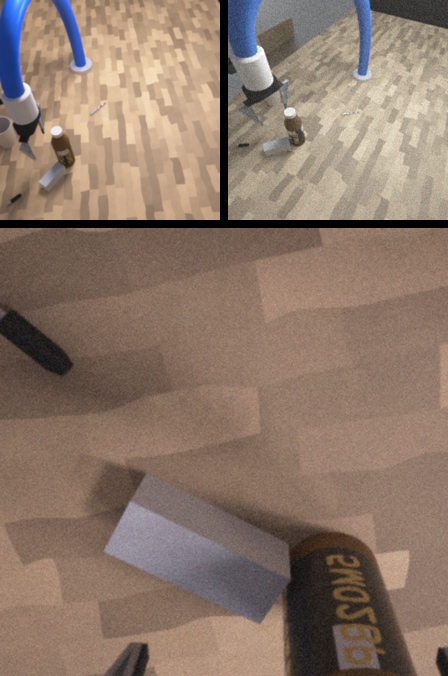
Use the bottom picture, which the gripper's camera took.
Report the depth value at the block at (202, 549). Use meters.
The camera is 0.231 m from the block at (202, 549).
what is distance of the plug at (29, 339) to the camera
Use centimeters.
I'd say 22.8 cm.
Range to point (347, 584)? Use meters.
Somewhere near 0.216 m.
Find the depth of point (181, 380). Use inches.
Estimated at 9.4 in.
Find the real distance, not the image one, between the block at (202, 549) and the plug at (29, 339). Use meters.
~0.116 m
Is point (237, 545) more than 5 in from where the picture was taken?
yes
